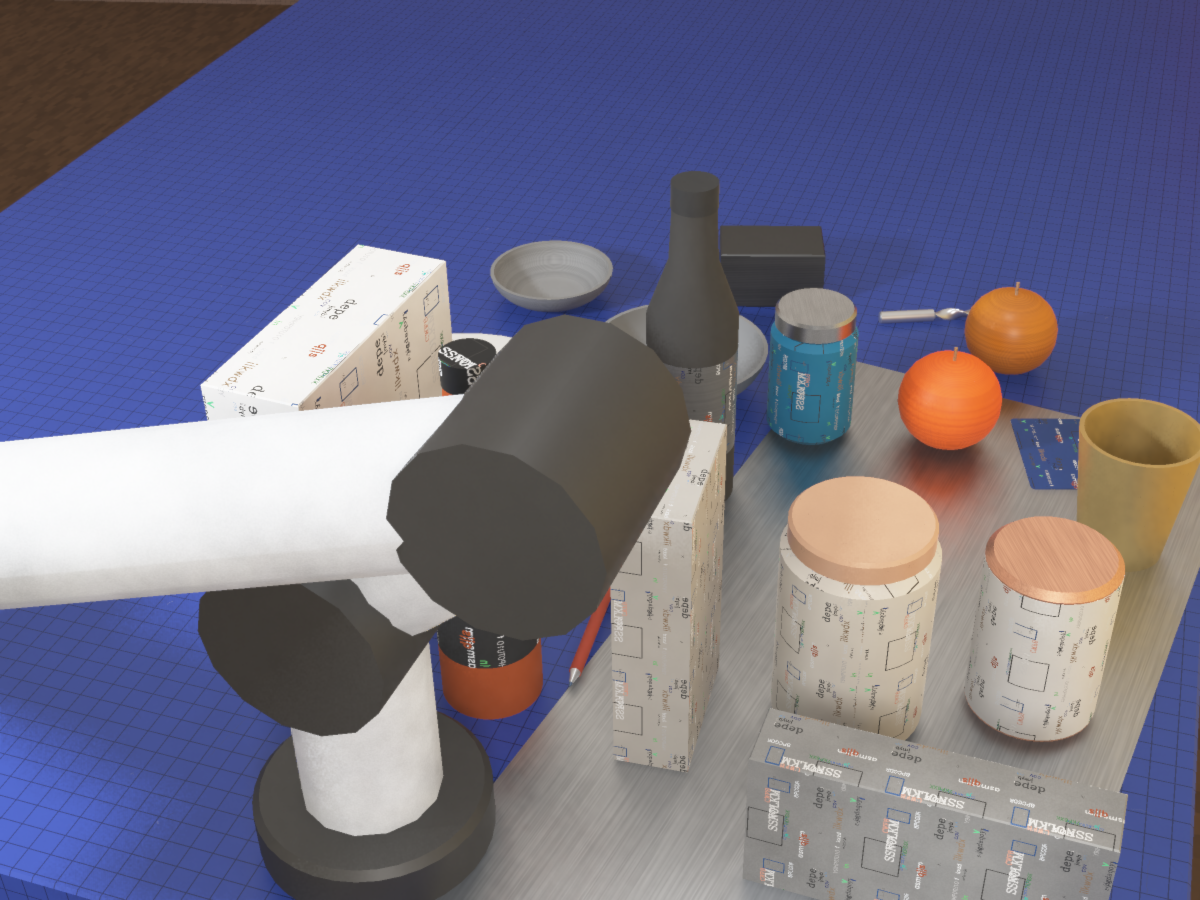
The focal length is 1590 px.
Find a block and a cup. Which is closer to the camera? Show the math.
Block: pixel (771, 261), depth: about 128.1 cm
Cup: pixel (1131, 488), depth: about 97.3 cm
Comparison: 97.3 < 128.1
Answer: cup
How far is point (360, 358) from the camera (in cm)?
88.0
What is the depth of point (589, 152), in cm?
155.9
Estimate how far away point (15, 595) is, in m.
0.687
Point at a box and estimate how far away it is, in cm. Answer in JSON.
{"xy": [671, 613], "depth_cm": 82.0}
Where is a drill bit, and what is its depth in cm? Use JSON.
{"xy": [920, 315], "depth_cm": 127.6}
